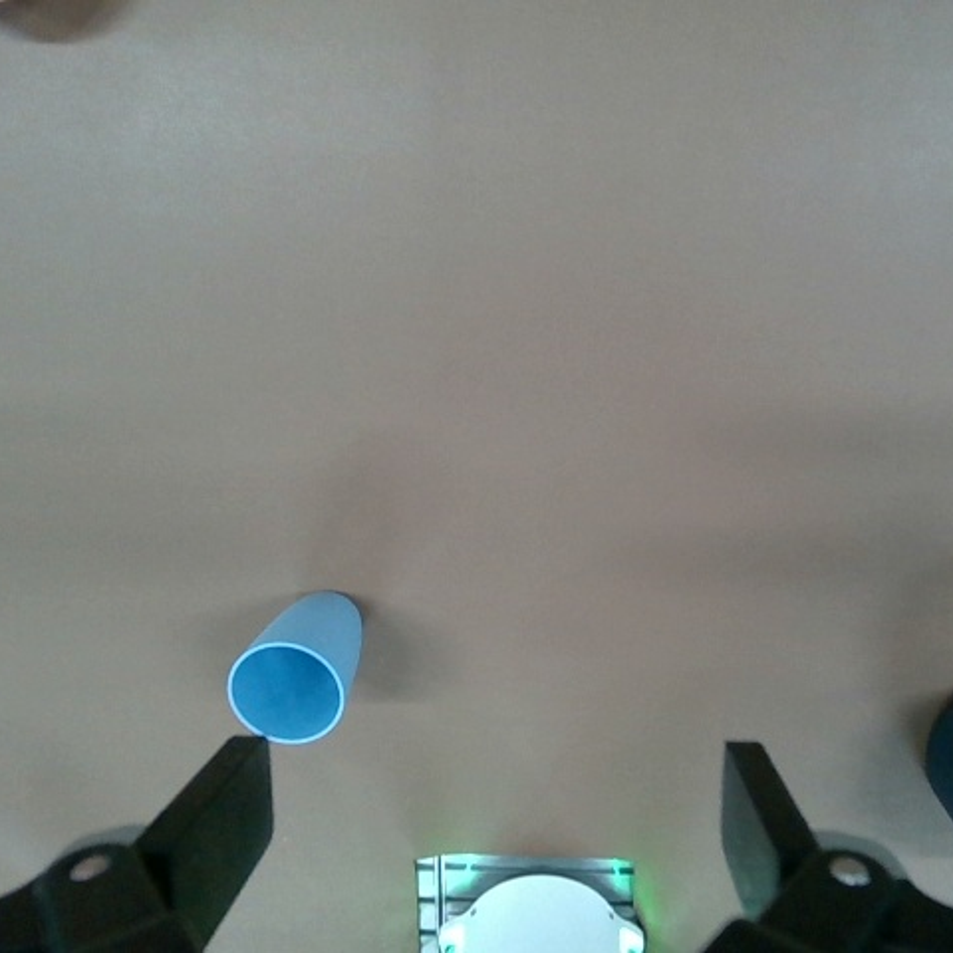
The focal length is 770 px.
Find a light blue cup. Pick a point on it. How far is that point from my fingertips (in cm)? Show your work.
Where the fingertips would meet: pixel (504, 759), depth ~ 16.4 cm
Light blue cup: pixel (292, 680), depth ~ 56.5 cm
Ahead = object depth - fingertip depth = 56.5 - 16.4 = 40.1 cm
Right of the fingertips ~ -18.3 cm
Down from the fingertips ~ 8.8 cm
Total distance = sqrt(ahead**2 + right**2 + down**2) = sqrt(40.1**2 + (-18.3)**2 + 8.8**2) = 44.9 cm
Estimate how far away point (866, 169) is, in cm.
50.6
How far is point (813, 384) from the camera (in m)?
0.550
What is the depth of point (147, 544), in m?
0.592
